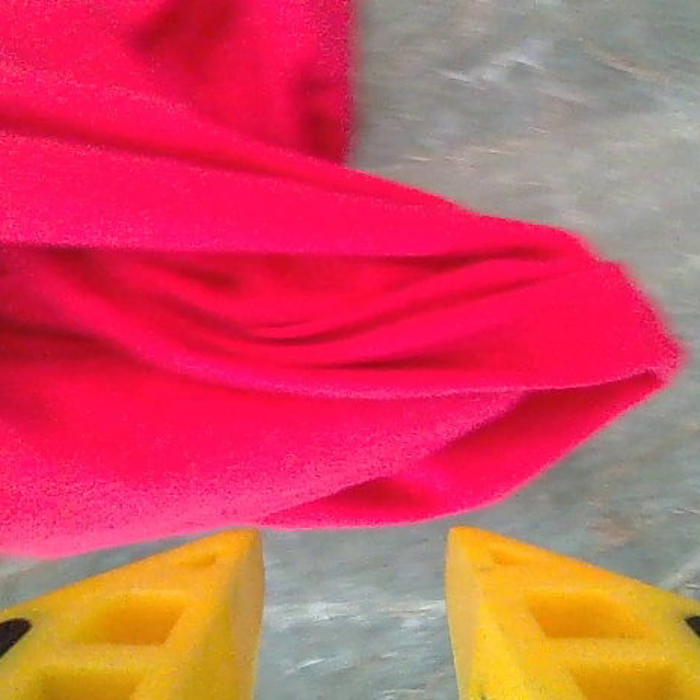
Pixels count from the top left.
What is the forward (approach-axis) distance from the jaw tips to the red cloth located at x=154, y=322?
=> ~85 millimeters
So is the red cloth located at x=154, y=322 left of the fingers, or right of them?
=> left
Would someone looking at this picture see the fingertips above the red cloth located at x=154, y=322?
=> no
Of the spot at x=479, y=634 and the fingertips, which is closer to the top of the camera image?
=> the fingertips
